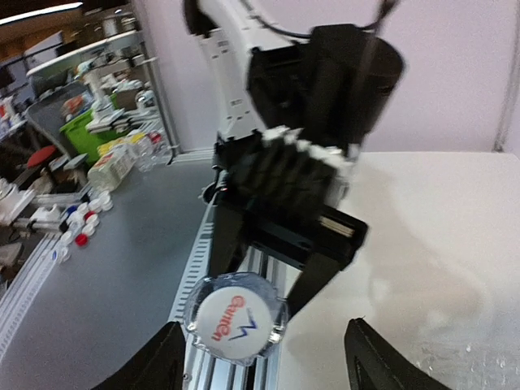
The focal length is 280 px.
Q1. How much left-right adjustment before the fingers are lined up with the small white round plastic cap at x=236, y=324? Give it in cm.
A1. Left by 1 cm

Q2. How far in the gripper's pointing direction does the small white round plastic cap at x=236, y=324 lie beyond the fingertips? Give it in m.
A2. 0.01 m

